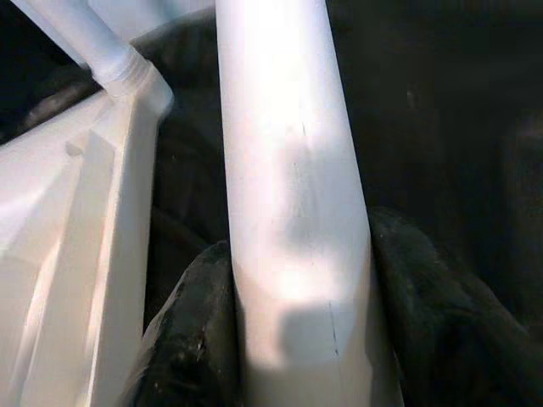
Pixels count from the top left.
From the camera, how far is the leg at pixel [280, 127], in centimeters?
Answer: 8.8 centimeters
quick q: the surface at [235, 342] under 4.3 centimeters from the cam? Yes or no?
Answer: no
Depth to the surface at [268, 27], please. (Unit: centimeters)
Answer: 9.9 centimeters
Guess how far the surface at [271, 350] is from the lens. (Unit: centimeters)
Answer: 7.1 centimeters
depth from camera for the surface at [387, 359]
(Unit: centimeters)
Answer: 7.1 centimeters
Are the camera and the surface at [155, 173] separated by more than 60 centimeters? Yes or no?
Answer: no
